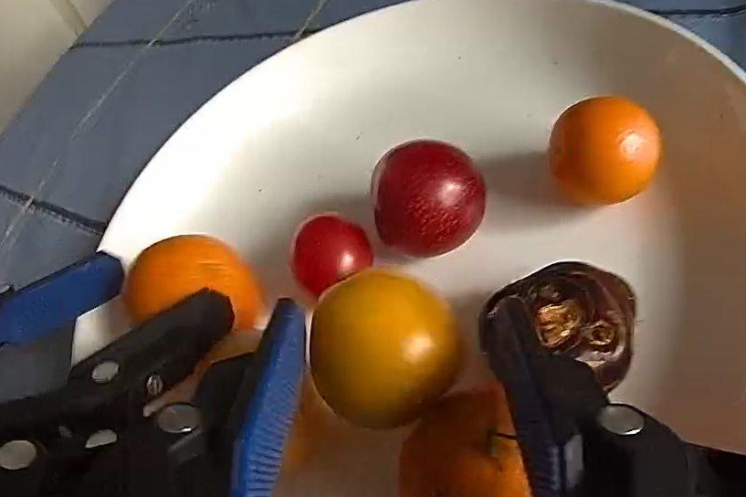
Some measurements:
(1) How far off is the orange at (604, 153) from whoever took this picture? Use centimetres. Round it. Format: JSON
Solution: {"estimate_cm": 17}
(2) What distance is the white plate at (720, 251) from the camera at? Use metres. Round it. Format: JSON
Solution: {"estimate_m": 0.15}
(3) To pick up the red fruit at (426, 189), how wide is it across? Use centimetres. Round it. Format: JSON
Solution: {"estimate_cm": 4}
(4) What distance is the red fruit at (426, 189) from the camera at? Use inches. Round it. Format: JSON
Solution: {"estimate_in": 7}
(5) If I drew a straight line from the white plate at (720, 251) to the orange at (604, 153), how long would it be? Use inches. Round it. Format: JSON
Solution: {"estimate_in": 2}
